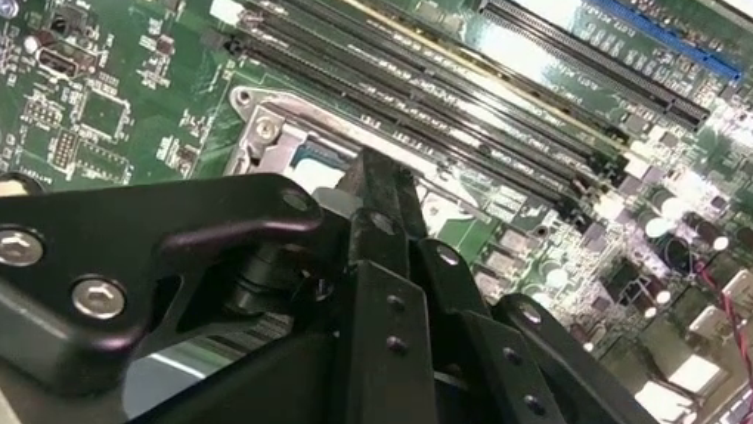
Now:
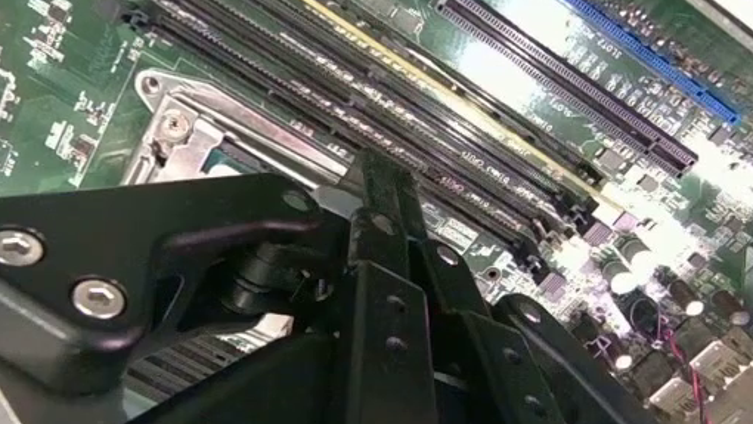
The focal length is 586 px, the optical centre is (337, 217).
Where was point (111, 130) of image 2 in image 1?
[210, 139]
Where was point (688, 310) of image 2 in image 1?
[716, 246]
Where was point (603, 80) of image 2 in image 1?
[622, 56]
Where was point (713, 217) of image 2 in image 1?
[730, 164]
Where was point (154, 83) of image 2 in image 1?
[245, 96]
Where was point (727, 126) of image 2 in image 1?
[732, 83]
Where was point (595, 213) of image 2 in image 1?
[626, 168]
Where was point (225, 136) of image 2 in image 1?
[308, 135]
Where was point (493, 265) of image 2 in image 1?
[542, 223]
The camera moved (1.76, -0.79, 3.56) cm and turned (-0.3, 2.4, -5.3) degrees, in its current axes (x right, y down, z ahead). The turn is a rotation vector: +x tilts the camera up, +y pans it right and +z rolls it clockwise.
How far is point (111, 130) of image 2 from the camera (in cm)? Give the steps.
Match in image 1: (210, 139)
Lens distortion: small
With the camera's turn undone = (210, 139) rotated by (0.3, -2.4, 5.3) degrees = (192, 122)
Shift in x = 192 - 111 = 81 px
Pixels from centre = 192 - 337 = -145 px
Depth = (focal length * move right - pixels from centre * move ahead) / shift = (586 * 1.76 - (-145) * 3.56) / 81 = (1031.36 - (-516.2)) / 81 = 1547.56 / 81 = 19.1 cm
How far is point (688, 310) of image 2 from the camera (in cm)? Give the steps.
Match in image 1: (716, 246)
Lens distortion: small
With the camera's turn undone = (716, 246) rotated by (0.3, -2.4, 5.3) degrees = (678, 275)
Shift in y = 275 - 310 = -35 px
Pixels from centre = 275 - 217 = 58 px
Depth = (focal length * move down - pixels from centre * move ahead) / shift = (586 * (-0.79) - 58 * 3.56) / (-35) = (-462.94 - 206.48) / (-35) = -669.42 / (-35) = 19.1 cm
